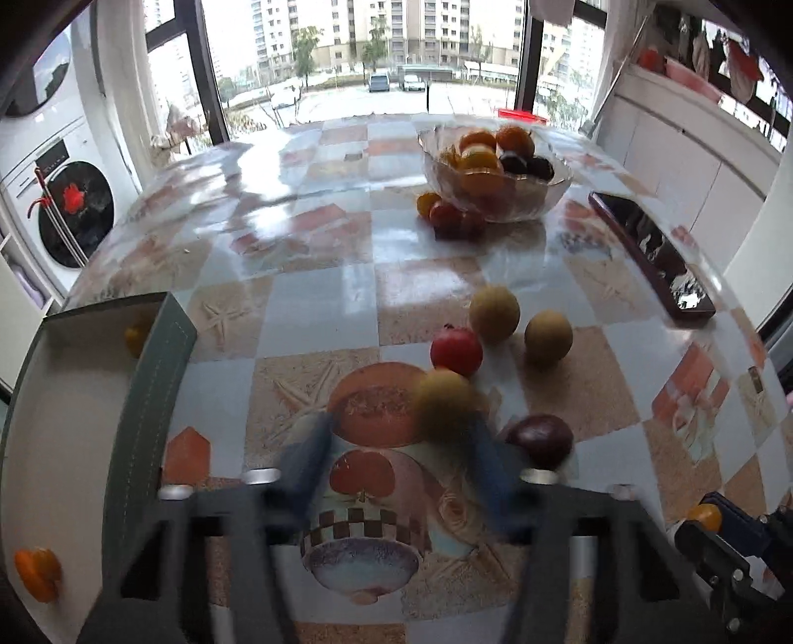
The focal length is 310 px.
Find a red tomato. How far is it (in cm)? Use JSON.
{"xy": [455, 349], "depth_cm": 12.6}
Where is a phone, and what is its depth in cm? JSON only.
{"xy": [645, 251], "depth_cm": 18.7}
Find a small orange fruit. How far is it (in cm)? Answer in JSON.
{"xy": [480, 137], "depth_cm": 21.1}
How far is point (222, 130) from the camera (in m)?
1.161
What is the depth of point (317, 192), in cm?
24.3
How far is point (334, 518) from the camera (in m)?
0.103
